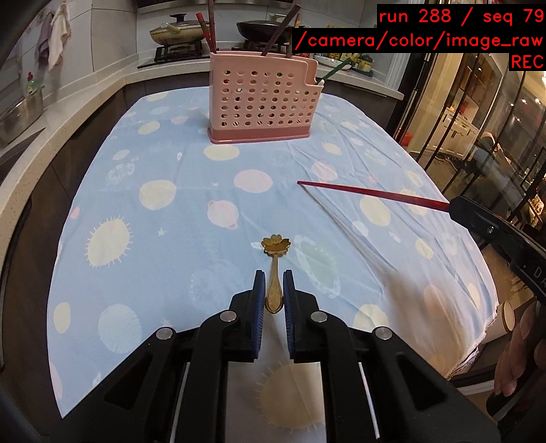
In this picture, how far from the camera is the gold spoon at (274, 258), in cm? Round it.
20 cm
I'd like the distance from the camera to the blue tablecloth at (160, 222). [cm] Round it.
21 cm
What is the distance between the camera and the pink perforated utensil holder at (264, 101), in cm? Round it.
28 cm
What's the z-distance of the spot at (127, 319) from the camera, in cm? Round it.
14 cm
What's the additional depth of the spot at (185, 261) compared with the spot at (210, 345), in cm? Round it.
12 cm
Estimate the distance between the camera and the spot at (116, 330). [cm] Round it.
13 cm
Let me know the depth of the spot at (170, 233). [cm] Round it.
20 cm
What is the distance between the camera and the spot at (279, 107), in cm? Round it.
30 cm
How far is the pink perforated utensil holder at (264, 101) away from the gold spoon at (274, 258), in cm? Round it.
24 cm
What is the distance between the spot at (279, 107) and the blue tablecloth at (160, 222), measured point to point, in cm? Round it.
25 cm
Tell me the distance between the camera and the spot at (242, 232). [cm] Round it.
22 cm
